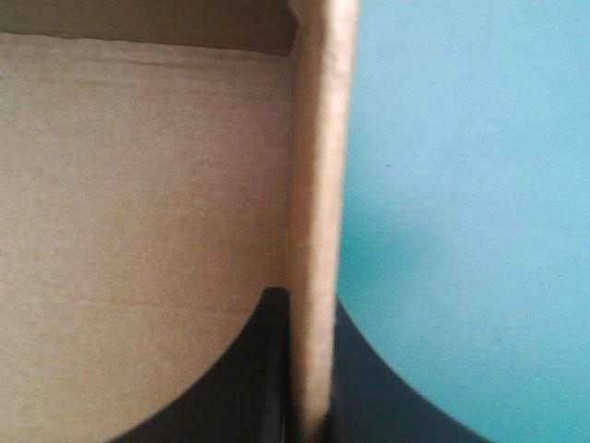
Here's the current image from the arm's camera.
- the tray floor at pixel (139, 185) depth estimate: 15.6 centimeters
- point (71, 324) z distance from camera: 16.7 centimeters
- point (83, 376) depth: 17.0 centimeters
